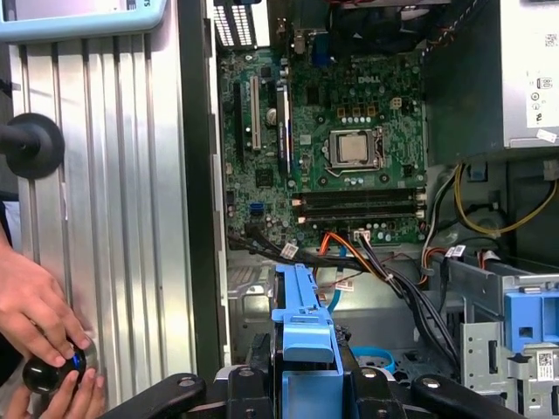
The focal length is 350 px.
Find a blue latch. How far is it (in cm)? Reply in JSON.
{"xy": [307, 320], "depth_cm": 13.7}
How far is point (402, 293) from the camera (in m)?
0.364
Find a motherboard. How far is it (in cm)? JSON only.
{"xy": [325, 150], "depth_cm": 41.7}
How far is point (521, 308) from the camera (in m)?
0.271
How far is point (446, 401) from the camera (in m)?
0.099
